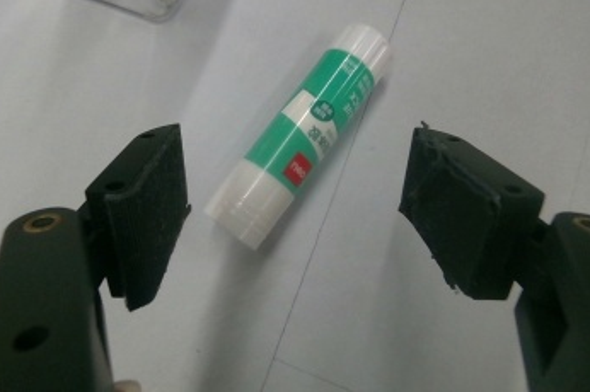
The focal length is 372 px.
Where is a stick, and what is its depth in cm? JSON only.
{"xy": [302, 143], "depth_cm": 13.7}
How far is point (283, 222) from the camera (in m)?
0.156
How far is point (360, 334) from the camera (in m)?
0.146
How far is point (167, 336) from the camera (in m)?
0.149
